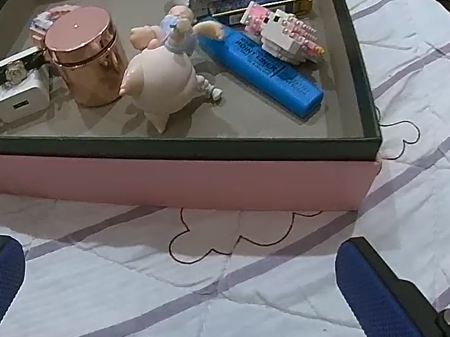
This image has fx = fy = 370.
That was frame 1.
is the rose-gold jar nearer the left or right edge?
left
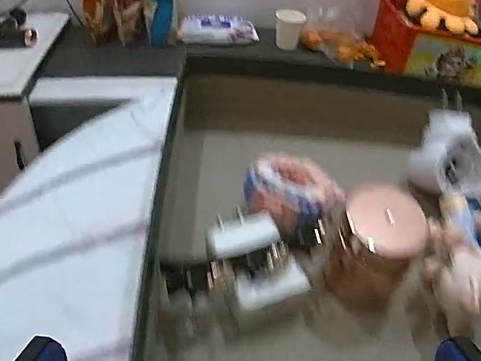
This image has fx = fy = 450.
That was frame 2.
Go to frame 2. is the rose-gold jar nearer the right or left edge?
right
